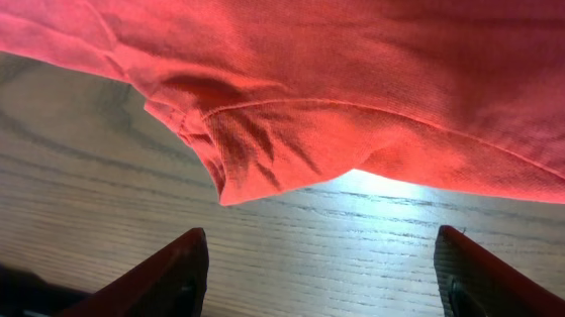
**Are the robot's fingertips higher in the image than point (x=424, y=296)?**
Yes.

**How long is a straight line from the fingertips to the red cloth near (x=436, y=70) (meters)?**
My estimate: 0.072 m.

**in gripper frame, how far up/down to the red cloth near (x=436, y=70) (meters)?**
You'd move 0.044 m up.

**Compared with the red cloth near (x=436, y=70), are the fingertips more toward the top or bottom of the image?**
The fingertips are closer to the bottom edge than the red cloth near (x=436, y=70).

